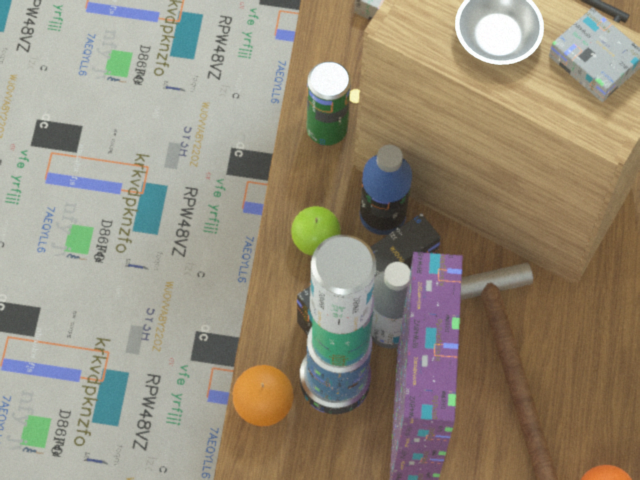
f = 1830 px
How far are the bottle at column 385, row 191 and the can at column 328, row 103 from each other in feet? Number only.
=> 0.5
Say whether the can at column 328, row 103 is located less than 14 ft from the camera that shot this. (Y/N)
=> Y.
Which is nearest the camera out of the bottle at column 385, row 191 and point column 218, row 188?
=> bottle at column 385, row 191
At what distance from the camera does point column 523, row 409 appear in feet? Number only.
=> 7.2
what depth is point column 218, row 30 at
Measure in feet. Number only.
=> 11.0
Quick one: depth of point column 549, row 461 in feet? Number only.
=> 7.1
